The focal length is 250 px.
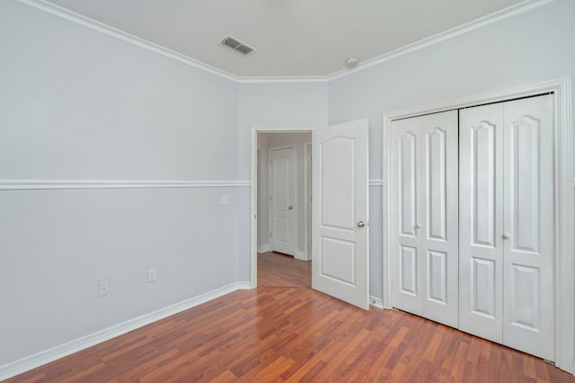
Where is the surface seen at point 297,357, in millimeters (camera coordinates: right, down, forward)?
(79, 1261, 1904)

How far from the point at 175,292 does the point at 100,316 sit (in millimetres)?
655

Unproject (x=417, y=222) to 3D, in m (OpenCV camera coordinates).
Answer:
(1.30, 0.31, 2.50)

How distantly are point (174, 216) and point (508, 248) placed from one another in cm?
303

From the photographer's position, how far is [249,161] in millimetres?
3217

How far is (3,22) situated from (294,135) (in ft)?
11.8

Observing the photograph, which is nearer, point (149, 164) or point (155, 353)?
point (155, 353)

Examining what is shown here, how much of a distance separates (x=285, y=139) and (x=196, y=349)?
12.1ft

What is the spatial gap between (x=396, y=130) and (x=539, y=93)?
3.47 feet

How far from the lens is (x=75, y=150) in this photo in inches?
80.4

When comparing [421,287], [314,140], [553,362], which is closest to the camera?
[553,362]

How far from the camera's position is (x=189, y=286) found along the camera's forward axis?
2.75 m

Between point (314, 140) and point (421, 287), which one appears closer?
point (421, 287)

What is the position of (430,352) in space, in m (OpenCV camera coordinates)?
(1.12, 1.26, 1.96)

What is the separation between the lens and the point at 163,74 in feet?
8.35

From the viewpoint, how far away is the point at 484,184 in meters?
2.12

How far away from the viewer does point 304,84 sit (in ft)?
10.4

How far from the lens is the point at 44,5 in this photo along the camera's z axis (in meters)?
1.89

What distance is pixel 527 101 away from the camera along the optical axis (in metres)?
1.92

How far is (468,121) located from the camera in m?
2.18

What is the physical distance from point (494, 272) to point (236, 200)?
269 centimetres

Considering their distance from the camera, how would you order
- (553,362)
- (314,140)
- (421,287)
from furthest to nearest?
(314,140) > (421,287) > (553,362)
